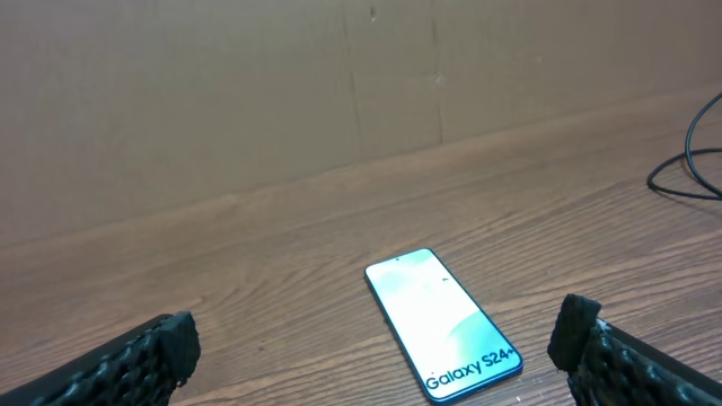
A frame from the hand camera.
Query: How far off is the spot at column 477, row 235 from whoever took this picture? Roughly is fine. Don't use digits.
Result: sixteen inches
Query: How far off is the spot at column 307, row 53 from whoever took this picture? Roughly is fine. Don't use digits.
Result: twenty-two inches
Query: How far off is the spot at column 599, row 49 from whoever took this picture? Roughly is fine. Don't use digits.
Result: twenty-six inches
Query: How far off is the spot at column 659, row 289 from whoever took this picture? Roughly is fine. Don't use digits.
Result: twelve inches
